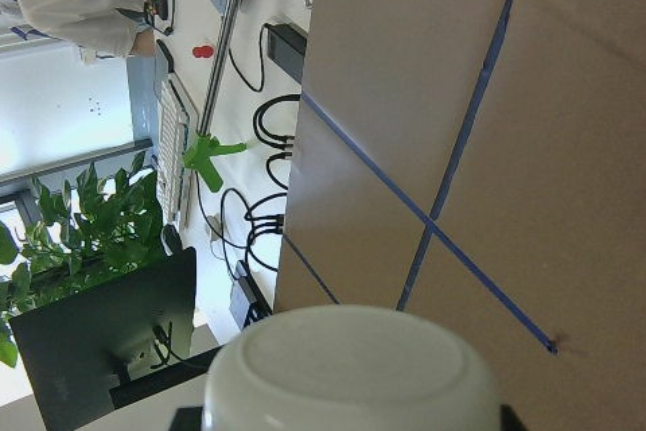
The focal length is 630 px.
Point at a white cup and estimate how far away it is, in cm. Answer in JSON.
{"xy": [350, 416], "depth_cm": 10.4}
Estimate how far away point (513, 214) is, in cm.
50.6
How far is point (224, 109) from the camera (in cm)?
114.1
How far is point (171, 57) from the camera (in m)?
1.303
